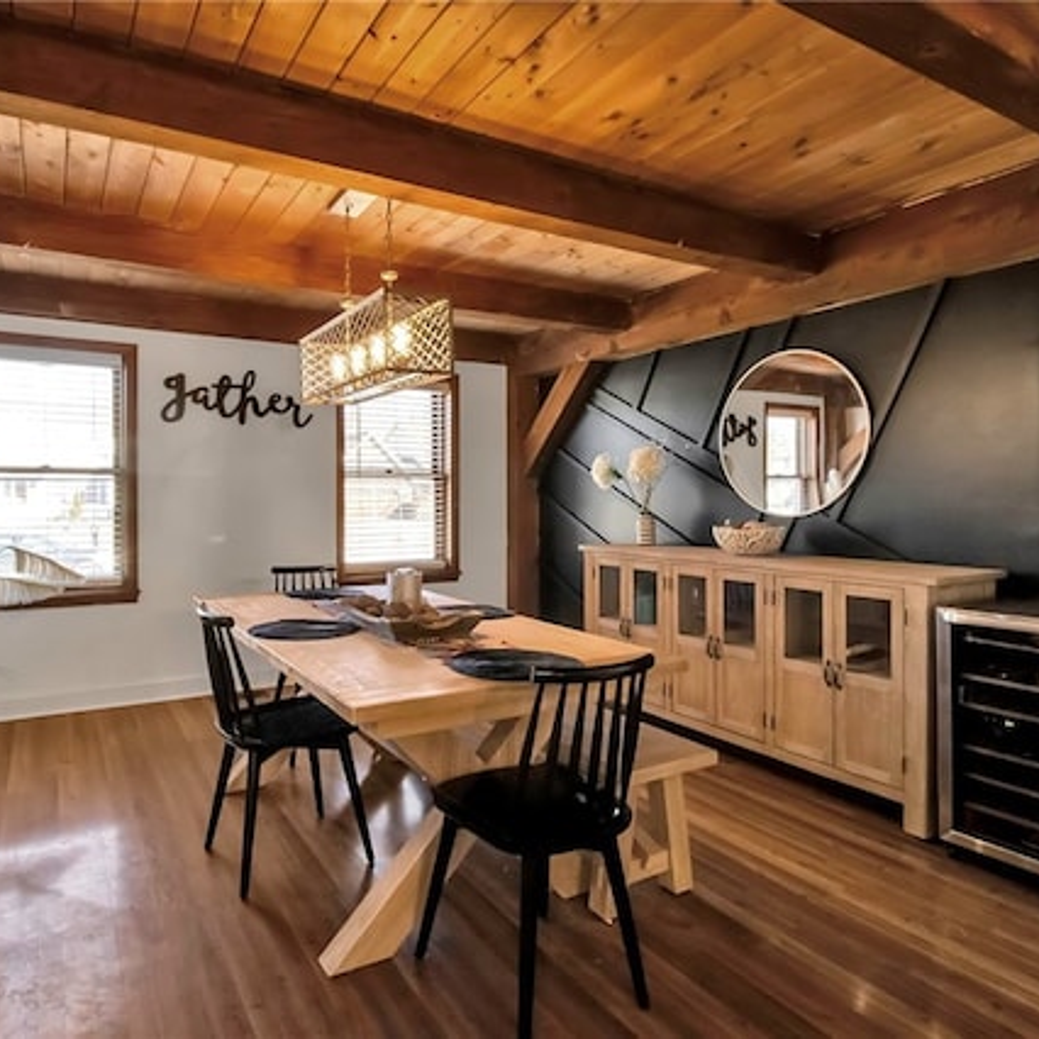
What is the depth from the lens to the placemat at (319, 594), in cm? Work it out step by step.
Opposite edges: (288, 596), (352, 592)
Actual size parallel to the image plane ~ 31.7 cm
Size in pixels = sqrt((352 - 288)**2 + (596 - 592)**2) = 64 px
Focal length ~ 750 px
Distance = focal length * actual size / size in pixels = 750 * 31.7 / 64 = 371.5 cm
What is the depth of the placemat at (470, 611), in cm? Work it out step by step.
Opposite edges: (435, 607), (514, 614)
Actual size parallel to the image plane ~ 33.8 cm
Size in pixels = sqrt((514 - 435)**2 + (614 - 607)**2) = 79 px
Distance = focal length * actual size / size in pixels = 750 * 33.8 / 79 = 320.9 cm
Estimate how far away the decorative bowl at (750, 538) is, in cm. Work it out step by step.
Opposite edges: (712, 534), (787, 534)
Actual size parallel to the image plane ~ 37.8 cm
Size in pixels = 787 - 712 = 75 px
Distance = focal length * actual size / size in pixels = 750 * 37.8 / 75 = 378.0 cm
